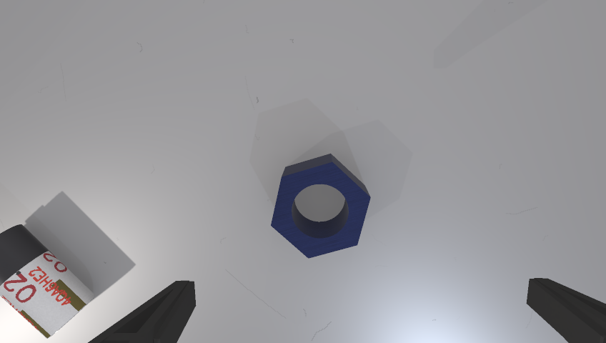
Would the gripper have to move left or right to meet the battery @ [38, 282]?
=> Left.
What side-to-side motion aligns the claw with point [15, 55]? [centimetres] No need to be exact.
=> Left 15 cm.
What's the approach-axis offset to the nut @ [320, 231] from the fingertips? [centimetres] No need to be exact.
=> 7 cm.
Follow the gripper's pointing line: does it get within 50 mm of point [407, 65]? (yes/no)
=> No.
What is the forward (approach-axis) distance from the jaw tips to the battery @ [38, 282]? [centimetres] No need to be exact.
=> 7 cm.
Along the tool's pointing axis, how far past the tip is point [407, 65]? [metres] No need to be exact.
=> 0.08 m.
